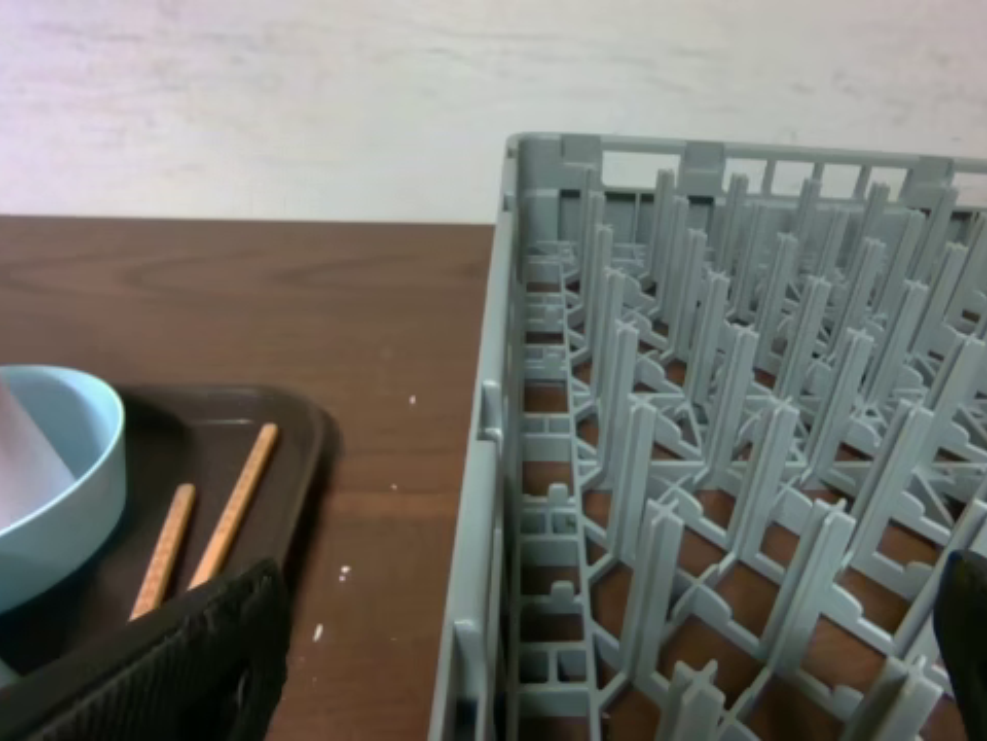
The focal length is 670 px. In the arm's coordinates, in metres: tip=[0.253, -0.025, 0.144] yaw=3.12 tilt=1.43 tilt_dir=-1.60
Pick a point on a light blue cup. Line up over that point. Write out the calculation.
Light blue cup: pixel (11, 565)
Where the gripper would land: below the picture
Gap right in the picture ~ -0.203 m
Gap up in the picture ~ 0.100 m
Picture right, in the arm's axes = (cos(yaw), sin(yaw)) = (cos(3.12), sin(3.12)) = (-1.000, 0.022)
Picture up, in the arm's axes = (-sin(yaw), cos(yaw)) = (-0.022, -1.000)
Move = gap right * picture right + gap up * picture up = -0.203 * (-1.000, 0.022) + 0.100 * (-0.022, -1.000) = (0.201, -0.104) m
New position = tip + move = (0.253, -0.025) + (0.201, -0.104) = (0.454, -0.129) m
Distance to move = sqrt(0.201**2 + (-0.104)**2) = 0.226 m
Already lined up (within 0.02 m)? 0.226 >= 0.02, so no
